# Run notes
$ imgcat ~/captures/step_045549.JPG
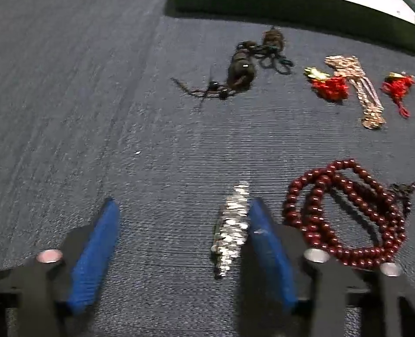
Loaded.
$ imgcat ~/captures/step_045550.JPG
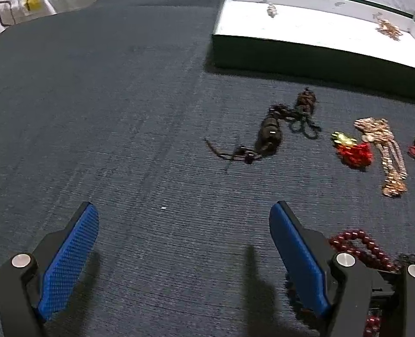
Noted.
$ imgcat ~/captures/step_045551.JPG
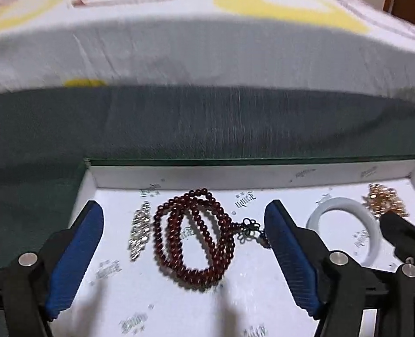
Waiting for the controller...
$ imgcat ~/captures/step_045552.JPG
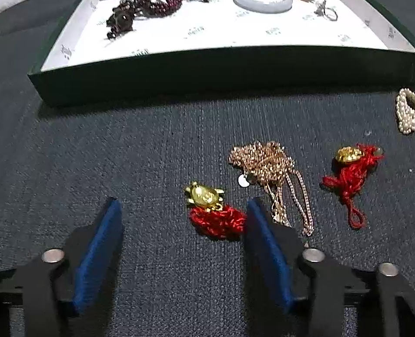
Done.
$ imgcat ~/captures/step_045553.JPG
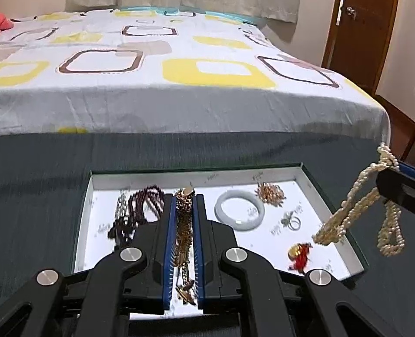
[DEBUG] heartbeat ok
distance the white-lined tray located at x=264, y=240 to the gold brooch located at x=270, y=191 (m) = 0.086
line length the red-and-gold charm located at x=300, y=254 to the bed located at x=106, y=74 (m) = 0.528
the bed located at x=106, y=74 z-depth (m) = 0.550
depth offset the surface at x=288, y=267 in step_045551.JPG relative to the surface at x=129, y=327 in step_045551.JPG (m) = -0.053
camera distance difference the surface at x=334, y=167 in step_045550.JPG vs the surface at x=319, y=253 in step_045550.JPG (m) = 0.092
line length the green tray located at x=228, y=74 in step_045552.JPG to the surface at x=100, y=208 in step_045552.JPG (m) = 0.114
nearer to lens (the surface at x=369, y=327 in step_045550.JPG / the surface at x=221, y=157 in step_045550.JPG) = surface at x=369, y=327 in step_045550.JPG
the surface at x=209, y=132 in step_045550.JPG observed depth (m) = 0.193
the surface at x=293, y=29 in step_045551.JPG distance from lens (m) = 0.314
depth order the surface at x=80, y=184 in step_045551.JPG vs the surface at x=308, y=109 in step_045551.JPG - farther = surface at x=308, y=109 in step_045551.JPG
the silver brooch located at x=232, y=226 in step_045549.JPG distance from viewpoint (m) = 0.122
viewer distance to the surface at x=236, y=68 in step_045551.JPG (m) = 0.343
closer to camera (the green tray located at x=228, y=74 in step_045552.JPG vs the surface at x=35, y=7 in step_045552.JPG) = green tray located at x=228, y=74 in step_045552.JPG
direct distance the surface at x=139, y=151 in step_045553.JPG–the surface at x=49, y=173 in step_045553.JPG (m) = 0.165
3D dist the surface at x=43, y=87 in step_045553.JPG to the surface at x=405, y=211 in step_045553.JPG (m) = 0.763
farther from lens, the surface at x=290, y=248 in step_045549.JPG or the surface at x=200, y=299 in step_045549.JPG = surface at x=200, y=299 in step_045549.JPG
